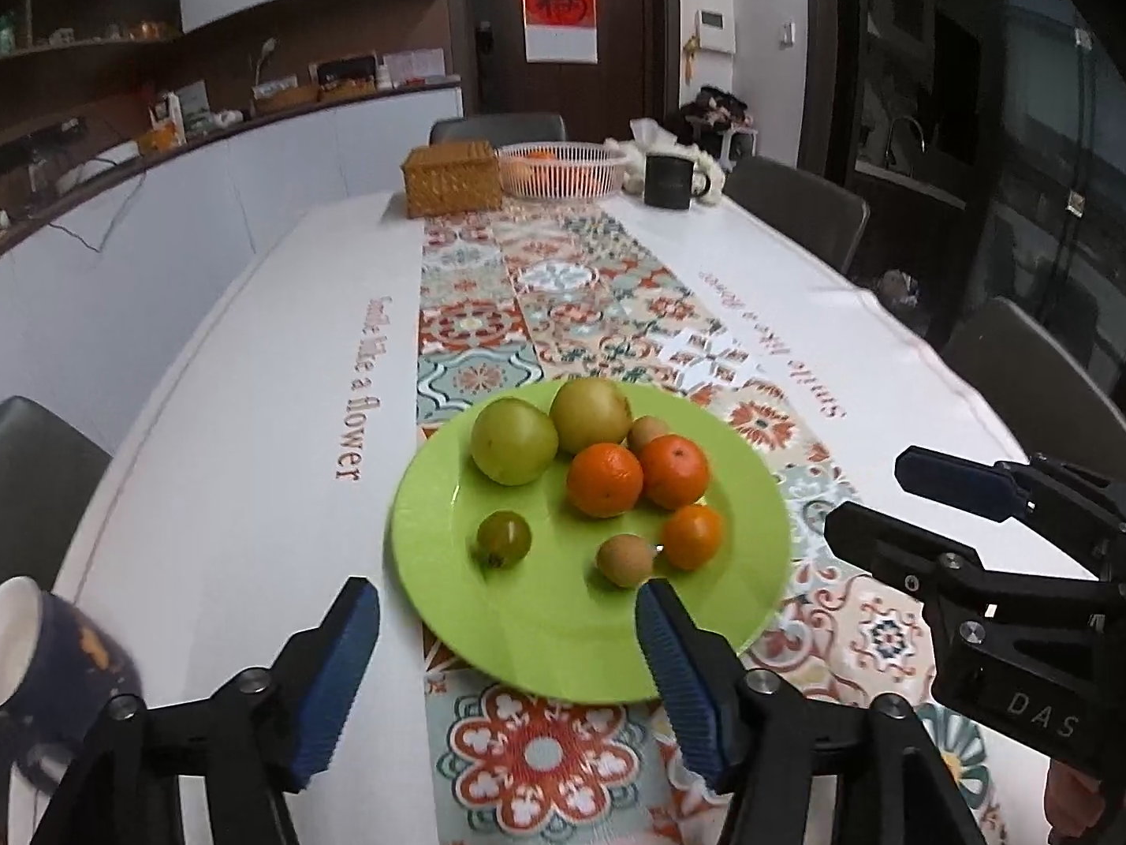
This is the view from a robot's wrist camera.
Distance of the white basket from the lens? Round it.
Roughly 69 cm.

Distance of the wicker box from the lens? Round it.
Roughly 67 cm.

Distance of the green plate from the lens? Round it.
Roughly 20 cm.

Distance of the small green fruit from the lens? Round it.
Roughly 23 cm.

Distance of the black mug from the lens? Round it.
Roughly 67 cm.

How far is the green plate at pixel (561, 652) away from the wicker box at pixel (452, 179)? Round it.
Roughly 71 cm.

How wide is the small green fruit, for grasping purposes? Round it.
Roughly 3 cm.

